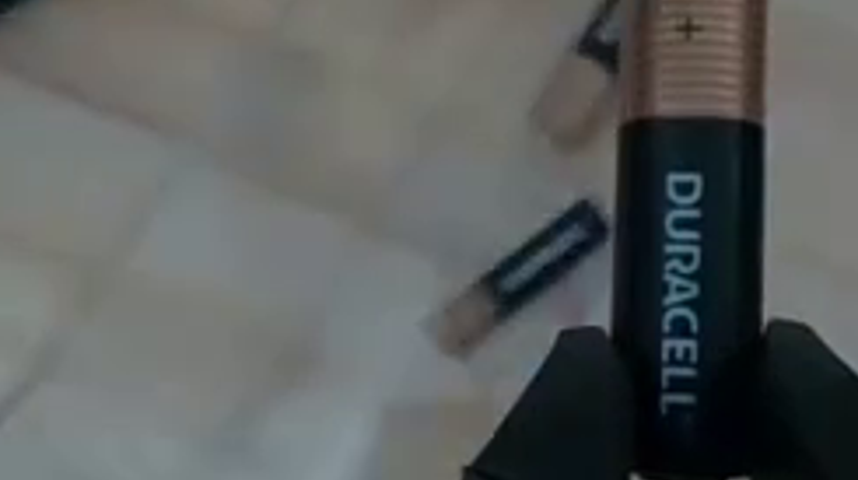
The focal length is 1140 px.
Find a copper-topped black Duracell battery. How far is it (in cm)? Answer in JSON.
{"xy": [695, 54], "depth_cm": 10.2}
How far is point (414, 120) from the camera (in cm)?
25.0
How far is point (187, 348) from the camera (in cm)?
24.4
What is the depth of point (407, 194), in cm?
24.7
